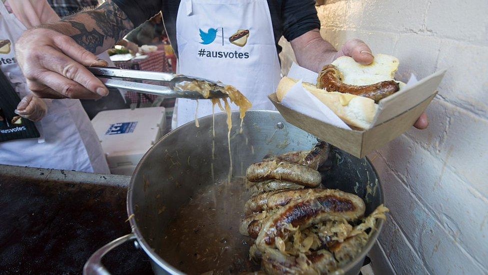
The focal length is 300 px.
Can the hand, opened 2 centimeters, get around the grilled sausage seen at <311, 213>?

Nope

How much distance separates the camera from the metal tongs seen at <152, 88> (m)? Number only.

0.409

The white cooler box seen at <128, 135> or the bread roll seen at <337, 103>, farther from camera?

white cooler box

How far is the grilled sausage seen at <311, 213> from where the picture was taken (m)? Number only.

0.380

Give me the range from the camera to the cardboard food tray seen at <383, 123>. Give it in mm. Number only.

319

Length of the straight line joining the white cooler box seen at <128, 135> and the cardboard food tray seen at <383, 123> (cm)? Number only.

91.2

